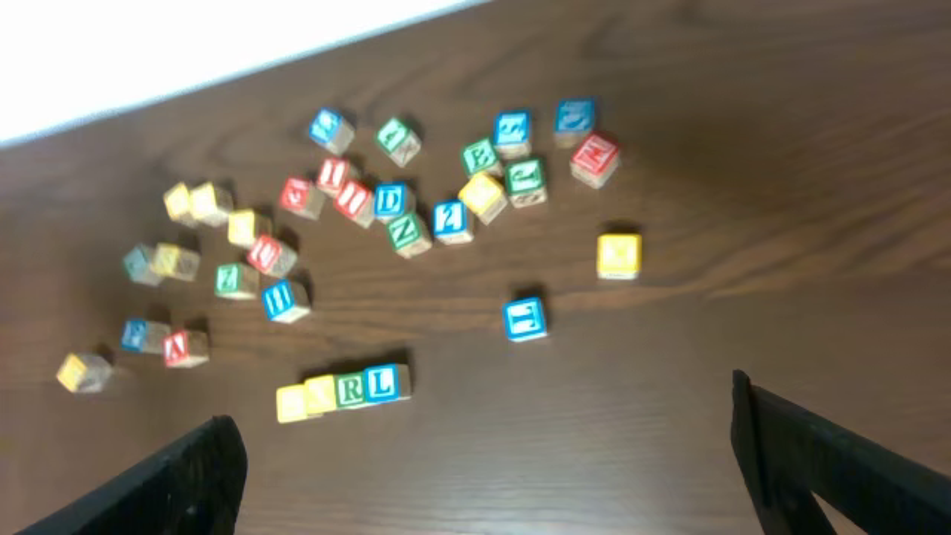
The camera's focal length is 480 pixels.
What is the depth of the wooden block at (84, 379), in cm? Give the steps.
Actual span ≈ 4.3 cm
Endpoints: (84, 354), (84, 393)
Span in pixels = 393 − 354 = 39 px
Distance from the camera = focal length × actual span ÷ span in pixels = 480 × 4.3 ÷ 39 = 52.9 cm
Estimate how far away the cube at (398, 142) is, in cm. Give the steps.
Actual span ≈ 4.0 cm
Endpoints: (383, 126), (412, 156)
Span in pixels = √((412 − 383)² + (156 − 126)²) = 42 px
Distance from the camera = focal length × actual span ÷ span in pixels = 480 × 4.0 ÷ 42 = 45.7 cm
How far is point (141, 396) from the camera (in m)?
0.519
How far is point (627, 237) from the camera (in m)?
0.391
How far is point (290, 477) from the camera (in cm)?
45.2
